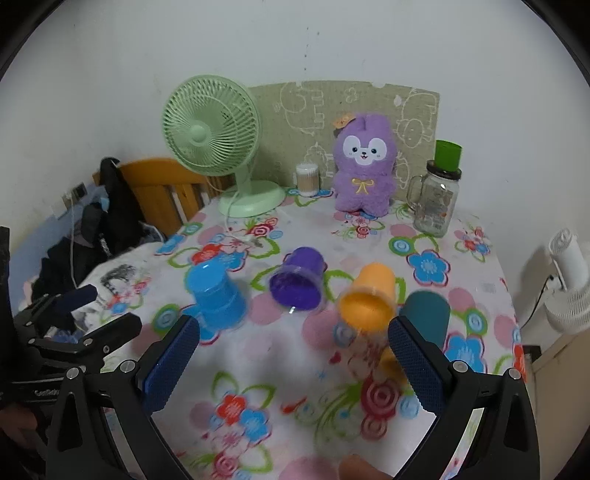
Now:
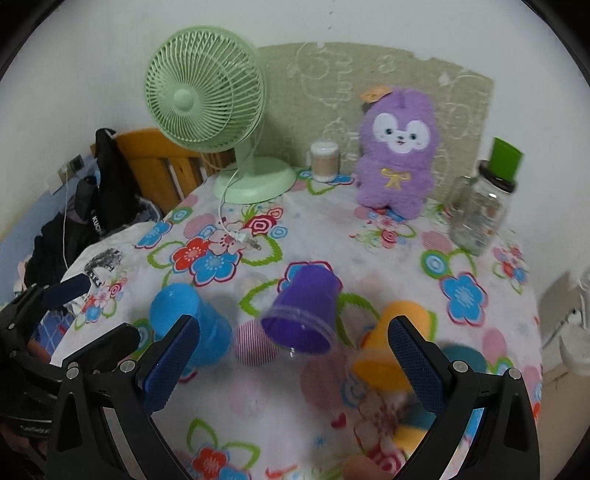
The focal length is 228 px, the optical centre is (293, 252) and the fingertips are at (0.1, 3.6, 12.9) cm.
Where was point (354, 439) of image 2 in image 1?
[350, 372]
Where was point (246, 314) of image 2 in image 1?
[256, 290]
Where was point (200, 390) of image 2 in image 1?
[222, 348]
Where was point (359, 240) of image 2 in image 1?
[339, 235]
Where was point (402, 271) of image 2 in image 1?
[374, 252]
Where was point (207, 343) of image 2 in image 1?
[227, 311]
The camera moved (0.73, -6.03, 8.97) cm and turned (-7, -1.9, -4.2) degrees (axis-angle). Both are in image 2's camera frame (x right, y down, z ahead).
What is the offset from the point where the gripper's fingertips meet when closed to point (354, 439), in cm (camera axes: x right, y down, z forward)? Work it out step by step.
Match in image 1: (350, 372)
Lens distortion: too large to triangulate
Depth by eye ≈ 15.1 cm
Right of the camera ≈ 5.6 cm
Down from the camera ≈ 17.2 cm
From the fingertips = (right, down, depth) − fingertips = (5.6, 17.2, 15.1) − (0.1, 3.6, 12.9) = (5.5, 13.6, 2.2) cm
If I closed now, would that point be between the fingertips? no
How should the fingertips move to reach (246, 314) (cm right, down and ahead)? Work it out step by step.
Match in image 1: (256, 290)
Lens distortion: small
Without the rotation = (256, 290) rotated by (7, 1.9, 4.2) degrees = (262, 259)
Parallax in y = 259 − 314 = -55 px
Pixels from centre = 259 − 252 = 7 px
Depth = (focal length × move down − pixels from centre × move ahead) ÷ parallax = (228 × (-6.03) − 7 × 8.97) ÷ (-55) = (-1374.84 − 62.79) ÷ (-55) = -1437.63 ÷ (-55) = 26.1 cm
Right of the camera ≈ -5.6 cm
Down from the camera ≈ 7.3 cm
From the fingertips = (right, down, depth) − fingertips = (-5.6, 7.3, 26.1) − (0.1, 3.6, 12.9) = (-5.7, 3.7, 13.2) cm
If I closed now, would that point be between the fingertips? no
